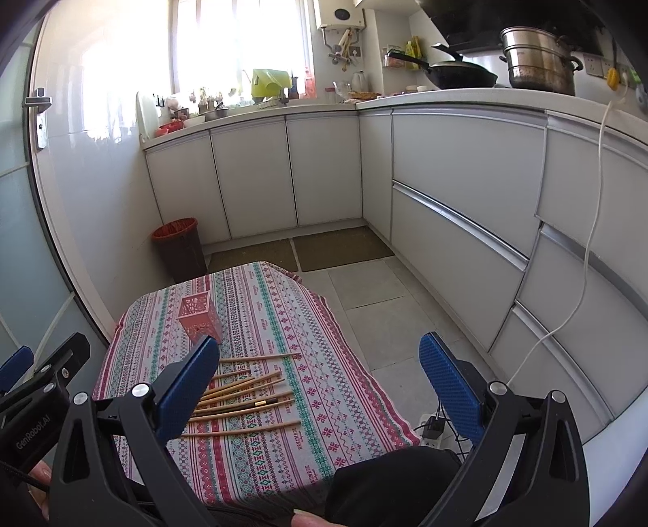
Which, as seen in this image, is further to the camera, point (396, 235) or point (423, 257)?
point (396, 235)

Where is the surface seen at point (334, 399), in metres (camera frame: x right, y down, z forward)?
(0.026, 0.227, 0.389)

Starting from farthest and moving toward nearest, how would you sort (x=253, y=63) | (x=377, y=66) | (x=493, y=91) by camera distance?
(x=253, y=63) → (x=377, y=66) → (x=493, y=91)

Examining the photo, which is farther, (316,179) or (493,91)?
(316,179)

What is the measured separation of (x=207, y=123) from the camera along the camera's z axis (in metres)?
1.032

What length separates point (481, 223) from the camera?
0.565 m

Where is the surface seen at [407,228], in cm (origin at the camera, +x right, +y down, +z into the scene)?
(37.1, -16.8, 100.8)

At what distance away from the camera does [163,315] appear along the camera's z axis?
607mm

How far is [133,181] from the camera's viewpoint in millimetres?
926

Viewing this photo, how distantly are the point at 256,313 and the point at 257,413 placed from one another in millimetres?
272

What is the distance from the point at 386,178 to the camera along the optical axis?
1.094 metres

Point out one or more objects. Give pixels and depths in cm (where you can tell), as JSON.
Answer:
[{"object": "pink holder", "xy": [200, 317], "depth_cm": 46.5}, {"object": "power strip", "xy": [432, 444]}]

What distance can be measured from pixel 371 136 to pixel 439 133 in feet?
1.797

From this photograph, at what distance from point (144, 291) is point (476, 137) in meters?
1.387

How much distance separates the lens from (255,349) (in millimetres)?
501

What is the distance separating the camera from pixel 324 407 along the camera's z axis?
378 millimetres

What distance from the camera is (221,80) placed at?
4.521 ft

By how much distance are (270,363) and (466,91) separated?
31.12 inches
